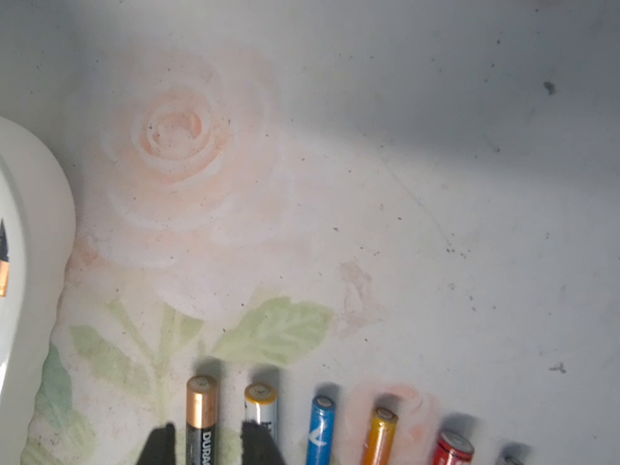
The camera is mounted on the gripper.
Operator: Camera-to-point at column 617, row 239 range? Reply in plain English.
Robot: It's 20.5 cm away.
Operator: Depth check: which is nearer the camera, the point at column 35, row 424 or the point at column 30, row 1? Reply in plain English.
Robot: The point at column 30, row 1 is closest.
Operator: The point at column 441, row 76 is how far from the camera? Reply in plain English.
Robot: 18.2 cm.
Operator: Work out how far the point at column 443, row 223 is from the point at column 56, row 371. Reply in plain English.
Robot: Somewhere around 18.5 cm.
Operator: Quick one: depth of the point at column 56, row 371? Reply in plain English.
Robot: It's about 18.7 cm away.
